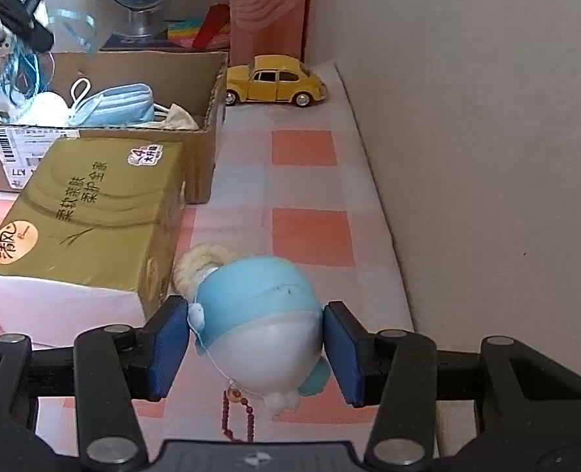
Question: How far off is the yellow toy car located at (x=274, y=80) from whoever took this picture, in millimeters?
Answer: around 466 millimeters

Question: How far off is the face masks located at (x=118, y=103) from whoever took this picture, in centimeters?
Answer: around 37.9 centimeters

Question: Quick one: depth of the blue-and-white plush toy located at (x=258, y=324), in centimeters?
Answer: around 12.8 centimeters

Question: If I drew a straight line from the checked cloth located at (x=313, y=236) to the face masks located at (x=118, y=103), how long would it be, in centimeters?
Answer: around 19.9 centimeters

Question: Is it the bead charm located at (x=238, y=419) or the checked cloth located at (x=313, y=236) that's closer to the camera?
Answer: the bead charm

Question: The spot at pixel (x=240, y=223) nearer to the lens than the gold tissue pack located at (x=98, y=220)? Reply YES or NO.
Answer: NO

